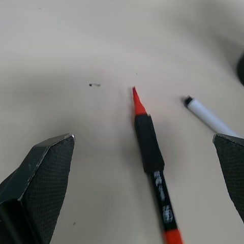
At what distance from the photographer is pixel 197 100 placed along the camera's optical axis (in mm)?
170

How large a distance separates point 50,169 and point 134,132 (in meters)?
0.087

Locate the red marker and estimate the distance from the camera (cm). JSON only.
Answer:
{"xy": [150, 153], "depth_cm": 13.8}

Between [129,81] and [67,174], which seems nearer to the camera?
[67,174]

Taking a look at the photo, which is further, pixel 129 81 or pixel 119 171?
pixel 129 81

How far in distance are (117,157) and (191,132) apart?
61mm

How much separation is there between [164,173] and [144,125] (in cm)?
3.6

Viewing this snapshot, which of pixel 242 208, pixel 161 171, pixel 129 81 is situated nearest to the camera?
pixel 242 208

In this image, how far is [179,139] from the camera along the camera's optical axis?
152 millimetres

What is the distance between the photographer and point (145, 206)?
0.128m

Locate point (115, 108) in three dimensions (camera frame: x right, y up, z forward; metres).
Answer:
(-0.005, 0.011, 0.160)

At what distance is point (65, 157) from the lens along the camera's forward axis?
0.293ft

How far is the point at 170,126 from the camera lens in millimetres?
157

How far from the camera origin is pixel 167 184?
5.33 inches

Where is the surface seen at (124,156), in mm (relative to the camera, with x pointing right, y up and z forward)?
(2, -24, 142)

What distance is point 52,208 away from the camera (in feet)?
0.238

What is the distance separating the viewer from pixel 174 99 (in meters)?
0.168
